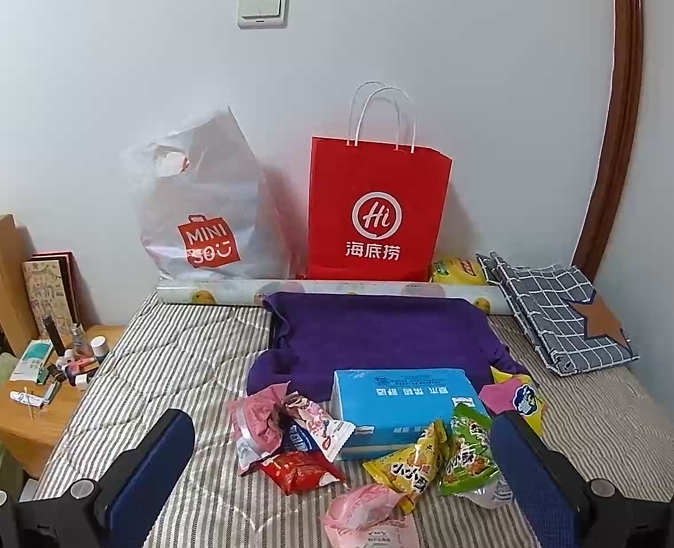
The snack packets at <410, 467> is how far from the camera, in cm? 28.3 centimeters.
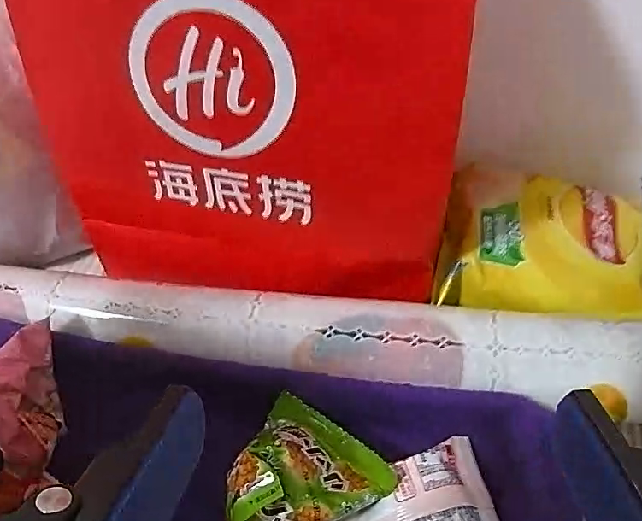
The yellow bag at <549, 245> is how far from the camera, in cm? 29.3 centimeters.
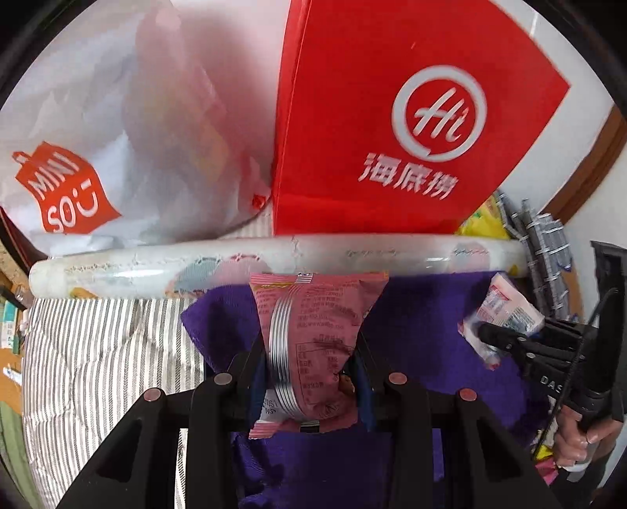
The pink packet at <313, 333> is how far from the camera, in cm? 9.8 centimeters.
